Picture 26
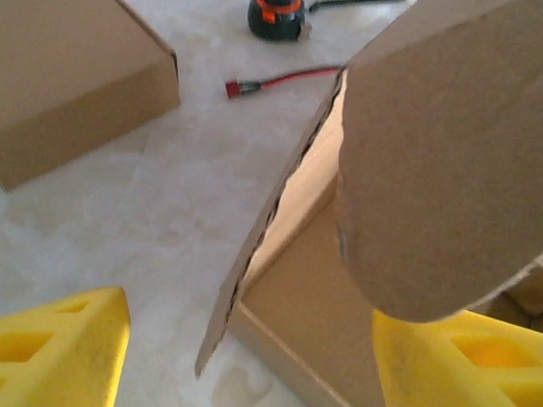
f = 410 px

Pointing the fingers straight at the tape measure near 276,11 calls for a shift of 2.3 cm to the right and 2.9 cm up.
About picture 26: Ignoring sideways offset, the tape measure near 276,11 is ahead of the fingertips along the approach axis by 33.7 cm.
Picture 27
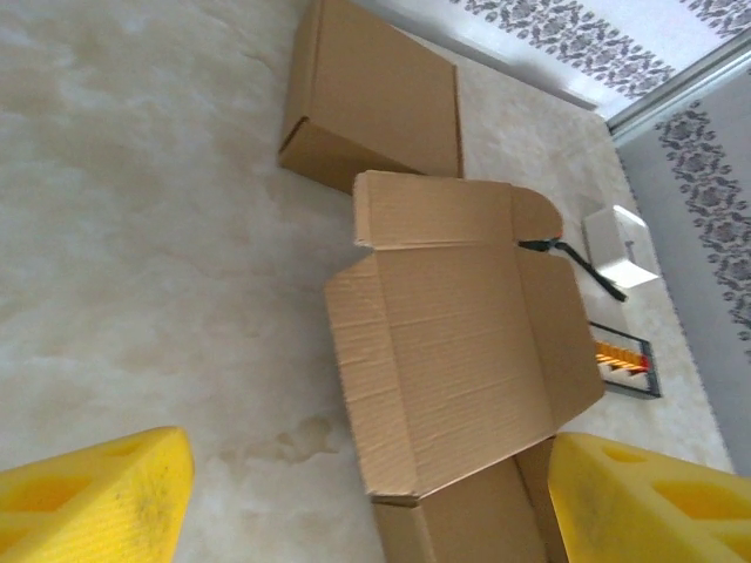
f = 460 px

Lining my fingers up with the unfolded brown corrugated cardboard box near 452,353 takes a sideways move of 5.4 cm to the right.
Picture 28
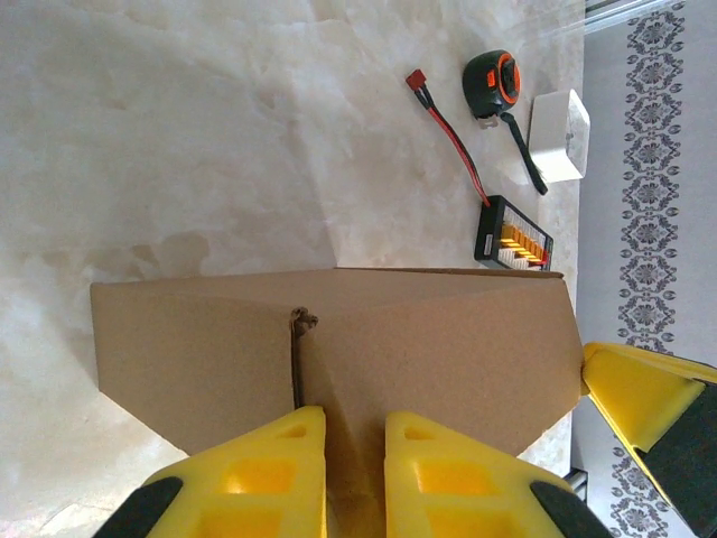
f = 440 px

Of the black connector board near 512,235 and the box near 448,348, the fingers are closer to the box.
